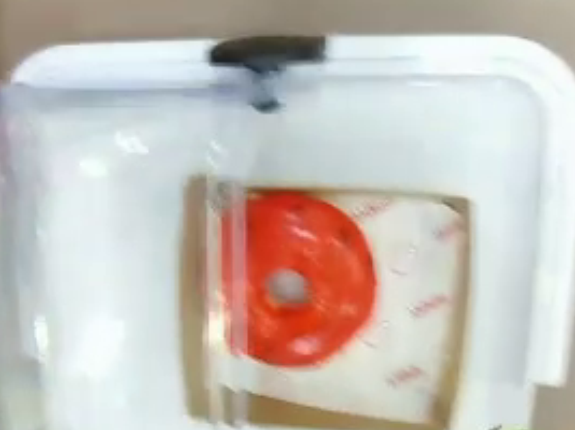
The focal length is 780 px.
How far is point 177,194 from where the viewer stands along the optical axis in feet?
1.377

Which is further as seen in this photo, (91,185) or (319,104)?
(91,185)

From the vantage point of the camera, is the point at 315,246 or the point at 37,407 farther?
the point at 37,407

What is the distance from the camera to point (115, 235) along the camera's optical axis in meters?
0.432

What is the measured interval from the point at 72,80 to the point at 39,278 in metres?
0.120

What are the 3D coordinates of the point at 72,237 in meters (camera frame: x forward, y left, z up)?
(0.436, 0.124, -0.013)

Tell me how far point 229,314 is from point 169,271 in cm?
5.4

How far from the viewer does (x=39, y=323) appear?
0.438 metres

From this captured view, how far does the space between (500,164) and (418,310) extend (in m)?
0.089

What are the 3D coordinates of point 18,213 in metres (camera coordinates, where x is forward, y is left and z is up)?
(0.423, 0.152, 0.001)

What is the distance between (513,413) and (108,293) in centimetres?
24.0

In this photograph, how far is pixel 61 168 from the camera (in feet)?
1.402

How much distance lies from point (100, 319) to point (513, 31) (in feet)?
0.922

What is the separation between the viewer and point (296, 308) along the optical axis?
1.283 feet

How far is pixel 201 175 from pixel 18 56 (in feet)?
0.436

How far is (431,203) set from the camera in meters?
0.398

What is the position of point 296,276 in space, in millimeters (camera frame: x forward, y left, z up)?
(389, -4, -31)

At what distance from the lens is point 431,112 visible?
1.265 feet

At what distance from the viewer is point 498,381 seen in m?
0.414

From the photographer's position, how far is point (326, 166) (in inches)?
15.82
